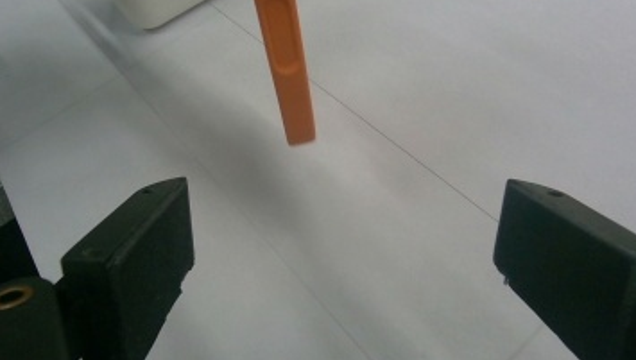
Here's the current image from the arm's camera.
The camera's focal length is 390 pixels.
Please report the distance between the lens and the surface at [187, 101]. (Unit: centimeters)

26.8 centimetres.

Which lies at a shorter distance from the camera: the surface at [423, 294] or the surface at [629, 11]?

The surface at [423, 294].

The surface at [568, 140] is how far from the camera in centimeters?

21.5 centimetres.

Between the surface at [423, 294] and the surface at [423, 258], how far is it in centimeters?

1.8 centimetres.

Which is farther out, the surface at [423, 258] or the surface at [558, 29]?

The surface at [558, 29].

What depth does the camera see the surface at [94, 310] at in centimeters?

6.5 centimetres.

